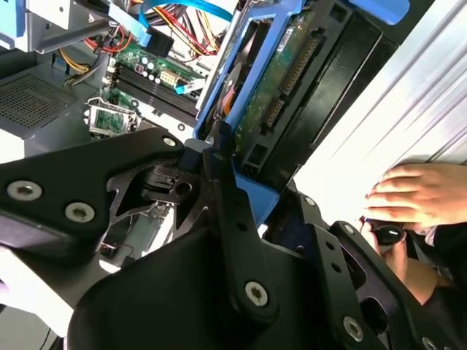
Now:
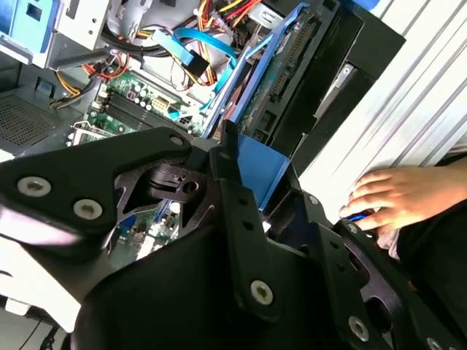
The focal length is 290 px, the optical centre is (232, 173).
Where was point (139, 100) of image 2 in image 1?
[147, 74]
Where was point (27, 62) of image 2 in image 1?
[9, 47]
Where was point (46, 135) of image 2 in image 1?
[57, 115]
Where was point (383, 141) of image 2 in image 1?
[424, 126]
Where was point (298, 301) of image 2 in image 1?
on the gripper
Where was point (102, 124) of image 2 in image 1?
[116, 99]
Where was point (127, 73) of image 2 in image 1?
[133, 44]
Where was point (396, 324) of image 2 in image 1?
on the gripper
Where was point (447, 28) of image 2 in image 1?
out of view
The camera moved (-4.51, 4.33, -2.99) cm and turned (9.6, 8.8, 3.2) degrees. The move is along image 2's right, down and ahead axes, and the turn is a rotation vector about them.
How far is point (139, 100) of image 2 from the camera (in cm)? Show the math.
Same point in image 1: (147, 74)
Lens distortion: small
Corrected for the turn = (147, 74) rotated by (-9.6, -8.8, -3.2) degrees = (96, 128)
Shift in x = 96 - 139 = -43 px
Pixels from centre = 96 - 232 = -136 px
Depth = (focal length × move right - pixels from centre × move ahead) / shift = (290 × (-4.51) - (-136) × (-2.99)) / (-43) = (-1307.9 - 406.64) / (-43) = -1714.54 / (-43) = 39.9 cm
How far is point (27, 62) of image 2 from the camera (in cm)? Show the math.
Same point in image 1: (9, 47)
Lens distortion: small
Corrected for the turn = (9, 47) rotated by (-9.6, -8.8, -3.2) degrees = (-62, 102)
Shift in x = -62 - 27 = -89 px
Pixels from centre = -62 - 232 = -294 px
Depth = (focal length × move right - pixels from centre × move ahead) / shift = (290 × (-4.51) - (-294) × (-2.99)) / (-89) = (-1307.9 - 879.06) / (-89) = -2186.96 / (-89) = 24.6 cm
